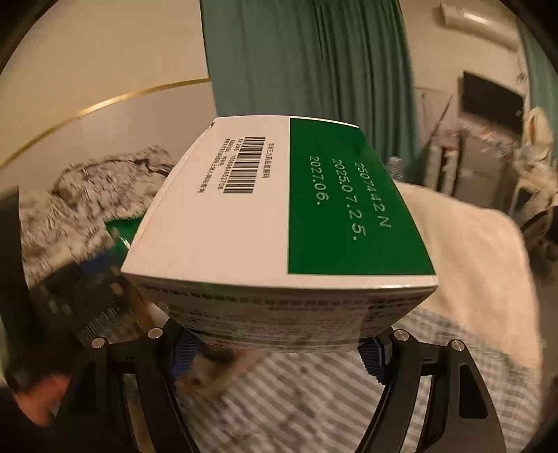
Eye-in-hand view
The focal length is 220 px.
| farther from lens, the surface at x=364, y=125 or the surface at x=429, y=107 | surface at x=364, y=125 |
| camera proximity the surface at x=259, y=52 vs the surface at x=410, y=169 | surface at x=259, y=52 |
| the surface at x=238, y=62 z-depth (cm) | 100.5 |
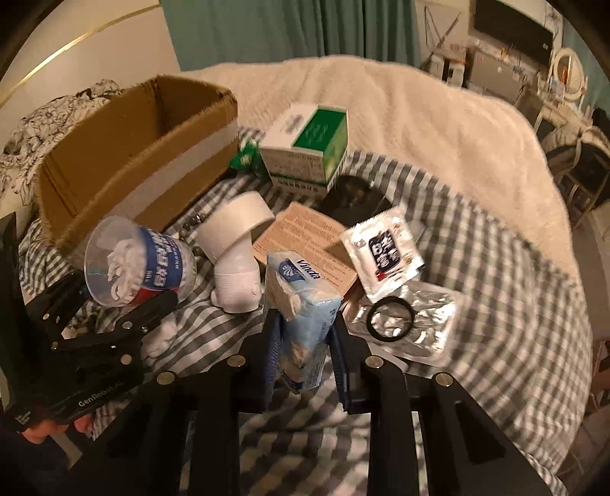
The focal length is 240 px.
| farther from lens, the surface at x=339, y=185 or the surface at x=239, y=282 | surface at x=339, y=185 |
| camera proximity the surface at x=260, y=326 vs the surface at x=112, y=228 | surface at x=112, y=228 |
| the surface at x=340, y=223 z-depth (cm) | 21.2 |
